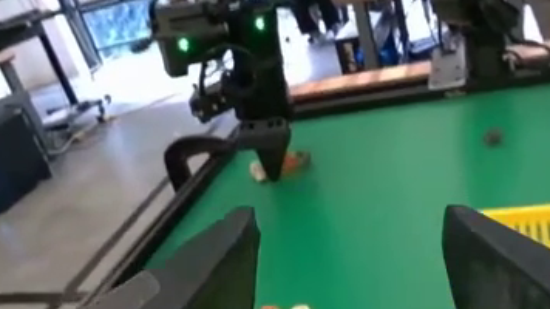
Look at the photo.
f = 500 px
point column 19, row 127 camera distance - 301.2 centimeters.
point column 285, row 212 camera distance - 54.0 centimeters.
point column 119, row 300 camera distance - 6.8 centimeters.
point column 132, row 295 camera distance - 6.9 centimeters.
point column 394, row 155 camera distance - 58.0 centimeters.
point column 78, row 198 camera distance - 278.4 centimeters.
